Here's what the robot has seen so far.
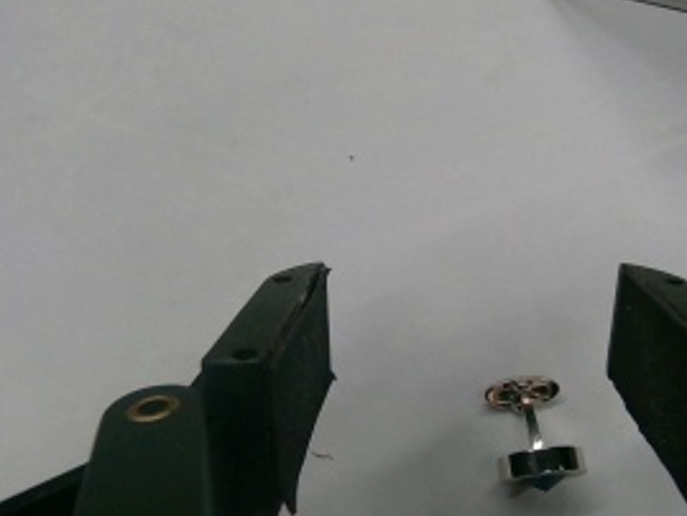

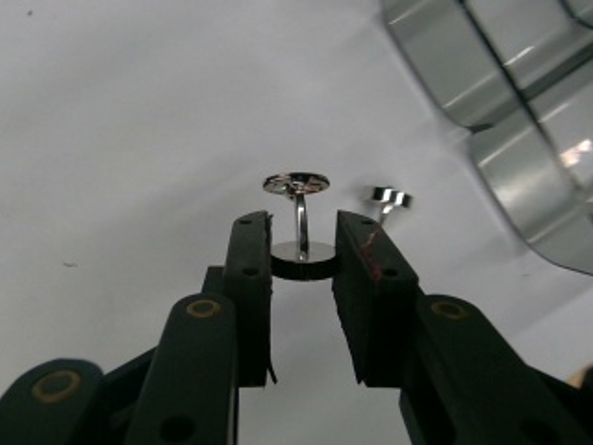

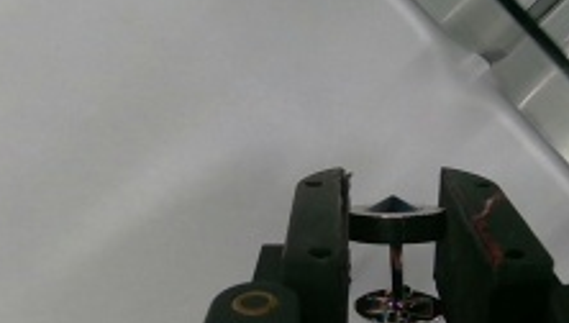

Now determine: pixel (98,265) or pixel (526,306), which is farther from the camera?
pixel (98,265)

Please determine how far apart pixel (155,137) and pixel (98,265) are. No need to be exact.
~3 cm

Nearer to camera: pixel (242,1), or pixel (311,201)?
pixel (311,201)

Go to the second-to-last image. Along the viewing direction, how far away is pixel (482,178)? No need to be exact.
~16 cm

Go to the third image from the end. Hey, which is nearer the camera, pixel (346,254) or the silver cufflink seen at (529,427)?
the silver cufflink seen at (529,427)

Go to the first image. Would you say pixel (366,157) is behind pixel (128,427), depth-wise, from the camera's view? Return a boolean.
true

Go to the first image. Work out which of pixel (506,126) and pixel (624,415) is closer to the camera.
pixel (624,415)

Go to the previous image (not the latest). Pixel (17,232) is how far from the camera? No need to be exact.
~15 cm

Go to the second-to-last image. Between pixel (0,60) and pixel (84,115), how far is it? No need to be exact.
~4 cm

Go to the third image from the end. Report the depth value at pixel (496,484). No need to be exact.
~12 cm

